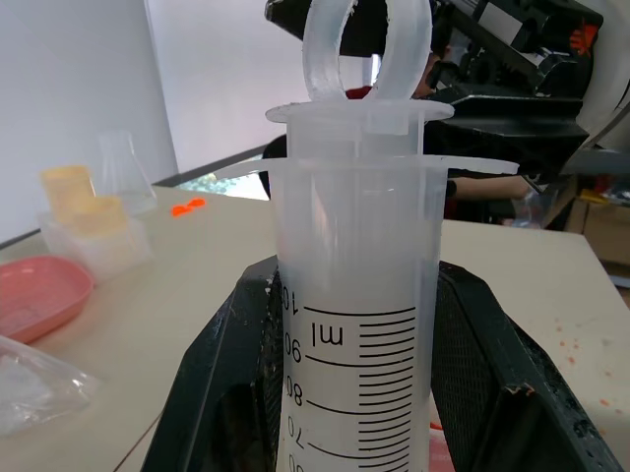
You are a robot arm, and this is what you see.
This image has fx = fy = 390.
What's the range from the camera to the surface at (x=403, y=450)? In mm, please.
Close to 86 mm.
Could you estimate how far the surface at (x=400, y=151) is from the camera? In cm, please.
The camera is 7.5 cm from the surface at (x=400, y=151).
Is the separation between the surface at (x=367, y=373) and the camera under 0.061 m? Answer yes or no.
no
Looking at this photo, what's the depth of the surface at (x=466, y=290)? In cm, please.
7.7 cm.
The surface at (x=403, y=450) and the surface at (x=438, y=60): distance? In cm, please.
12.9 cm or so.
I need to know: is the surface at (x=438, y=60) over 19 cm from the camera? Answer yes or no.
no
